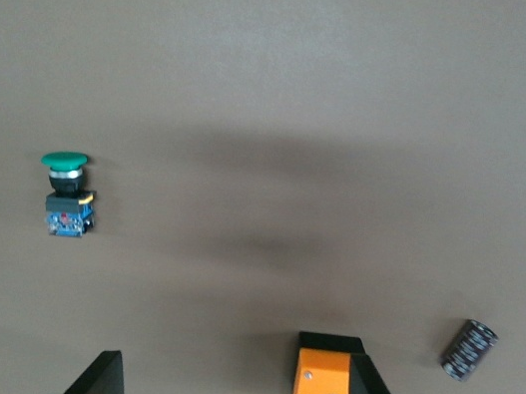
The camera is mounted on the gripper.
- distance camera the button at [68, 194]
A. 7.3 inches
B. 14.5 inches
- B.
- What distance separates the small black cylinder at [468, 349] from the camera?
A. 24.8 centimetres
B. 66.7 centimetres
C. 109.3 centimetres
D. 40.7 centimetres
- D.
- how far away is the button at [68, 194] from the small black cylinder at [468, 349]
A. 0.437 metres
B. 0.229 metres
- A.
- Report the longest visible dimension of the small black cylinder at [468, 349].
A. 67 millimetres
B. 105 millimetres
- A.
